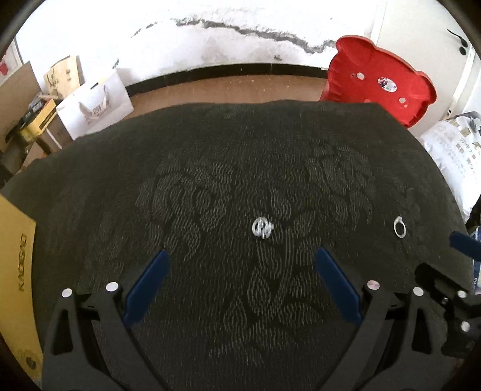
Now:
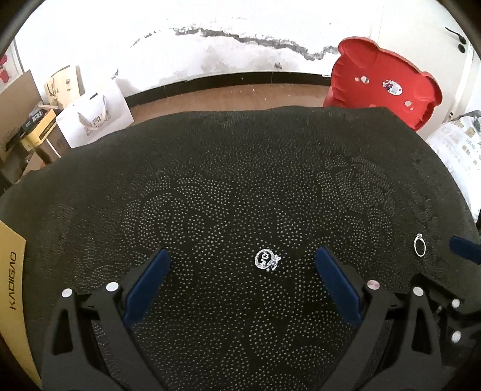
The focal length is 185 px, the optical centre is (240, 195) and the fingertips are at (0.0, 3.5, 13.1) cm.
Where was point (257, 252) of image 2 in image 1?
[254, 220]
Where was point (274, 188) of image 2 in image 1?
[269, 170]
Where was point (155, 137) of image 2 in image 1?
[163, 125]
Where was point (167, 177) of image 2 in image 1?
[177, 160]
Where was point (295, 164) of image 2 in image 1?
[288, 151]
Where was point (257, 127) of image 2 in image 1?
[255, 118]
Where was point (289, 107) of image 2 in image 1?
[284, 101]
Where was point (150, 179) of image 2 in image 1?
[161, 162]
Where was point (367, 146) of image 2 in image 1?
[354, 138]
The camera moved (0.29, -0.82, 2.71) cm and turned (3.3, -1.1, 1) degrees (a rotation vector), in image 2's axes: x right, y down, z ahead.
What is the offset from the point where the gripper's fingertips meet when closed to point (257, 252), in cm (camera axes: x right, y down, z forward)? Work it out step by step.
In image 1: (254, 220)
Lens distortion: too large to triangulate
Depth ≈ 11.6 cm
Right of the camera = (x − centre x) × depth / focal length = (257 − 240) × 11.6 / 185 = 1.1 cm
Down from the camera = (y − centre y) × depth / focal length = (252 − 195) × 11.6 / 185 = 3.6 cm
Offset = (right, down, depth) − fingertips = (1.1, 3.6, 11.6) − (0.0, 3.5, 13.1) = (1.1, 0.1, -1.5) cm
If I closed now, would that point be between the fingertips? yes
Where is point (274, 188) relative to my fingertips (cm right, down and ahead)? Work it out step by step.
In image 1: (269, 170)
Lens distortion: small
Corrected for the turn = (269, 170) rotated by (-3.3, 1.1, -1) degrees = (272, 180)
Disparity in y = 180 − 188 = -8 px, too small to triangulate
Depth ≈ 14.4 cm
Right of the camera = (x − centre x) × depth / focal length = (274 − 240) × 14.4 / 185 = 2.6 cm
Down from the camera = (y − centre y) × depth / focal length = (188 − 195) × 14.4 / 185 = -0.5 cm
Offset = (right, down, depth) − fingertips = (2.6, -0.5, 14.4) − (0.0, 3.5, 13.1) = (2.6, -4.0, 1.3) cm
If I closed now, would that point be between the fingertips? no
